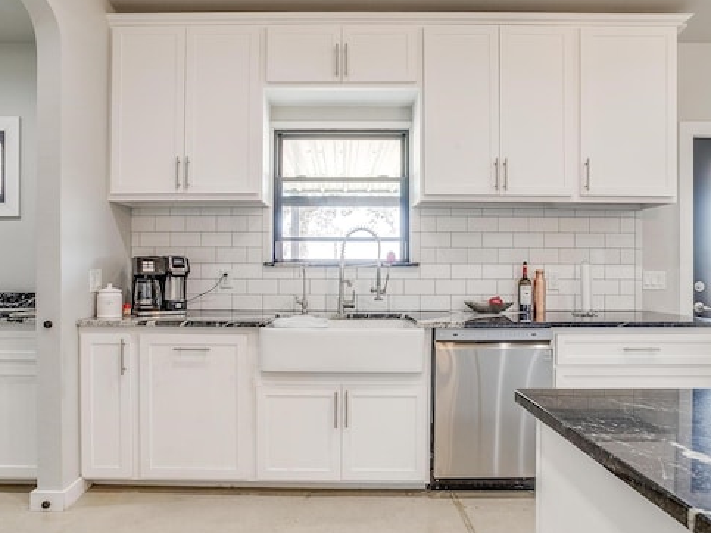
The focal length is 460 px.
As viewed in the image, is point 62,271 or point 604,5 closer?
point 62,271

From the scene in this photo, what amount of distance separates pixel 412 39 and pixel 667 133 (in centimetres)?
153

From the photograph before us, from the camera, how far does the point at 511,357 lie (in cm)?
234

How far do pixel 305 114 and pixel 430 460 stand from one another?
2.20 metres

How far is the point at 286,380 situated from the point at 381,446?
23.0 inches

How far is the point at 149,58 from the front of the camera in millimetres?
2617

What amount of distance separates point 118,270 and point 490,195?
2.24 m

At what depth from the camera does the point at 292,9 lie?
275 centimetres

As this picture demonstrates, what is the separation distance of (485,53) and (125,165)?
212 centimetres

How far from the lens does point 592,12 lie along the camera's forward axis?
2842 millimetres

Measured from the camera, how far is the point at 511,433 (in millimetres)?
2336

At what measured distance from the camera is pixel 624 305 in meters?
3.02

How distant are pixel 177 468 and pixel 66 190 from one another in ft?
4.89

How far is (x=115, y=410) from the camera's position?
2.31 metres

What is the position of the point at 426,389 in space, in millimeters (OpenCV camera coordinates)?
(354, 621, 2325)

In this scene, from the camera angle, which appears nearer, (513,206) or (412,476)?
(412,476)

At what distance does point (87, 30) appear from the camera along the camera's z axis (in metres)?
2.44

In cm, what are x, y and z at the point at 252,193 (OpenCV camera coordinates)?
(-59, -41, 263)

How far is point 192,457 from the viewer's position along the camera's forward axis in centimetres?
231

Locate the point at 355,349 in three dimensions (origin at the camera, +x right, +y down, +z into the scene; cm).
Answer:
(0, 41, 226)
